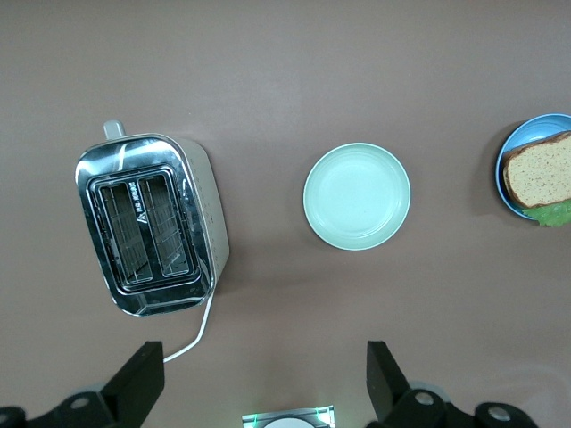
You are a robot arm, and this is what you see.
How far does the camera sit from the surface at (128, 118)? Roughly is fine. Write numbers in words.
Answer:
Sixty-one centimetres.
How far does the camera sit from the surface at (20, 249)? Roughly is fine. Write numbers in words.
Answer:
Sixty-five centimetres.
How far does the camera sit from the surface at (235, 300)? Roughly is fine. Write numbers in words.
Answer:
Sixty-eight centimetres.
How far does the camera sit from the surface at (167, 319)? Roughly is fine. Write numbers in words.
Answer:
Sixty-eight centimetres.
How far does the camera sit from the surface at (235, 401)? Roughly is fine. Write numbers in words.
Answer:
Seventy-two centimetres.
How far does the camera sit from the surface at (429, 354)? Roughly is fine. Write numbers in words.
Answer:
Seventy-two centimetres.
Is the surface at (126, 158) less than 30 centimetres out from the lens?
Answer:
No.
